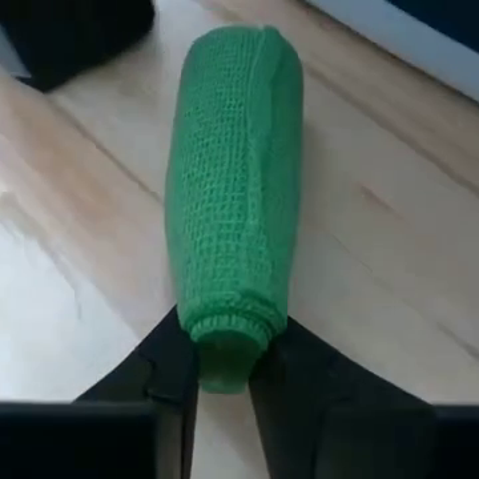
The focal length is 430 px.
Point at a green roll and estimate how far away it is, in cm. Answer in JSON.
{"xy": [232, 177], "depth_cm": 9.9}
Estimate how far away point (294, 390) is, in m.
0.068
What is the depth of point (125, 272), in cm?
13.5
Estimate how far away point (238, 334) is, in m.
0.083
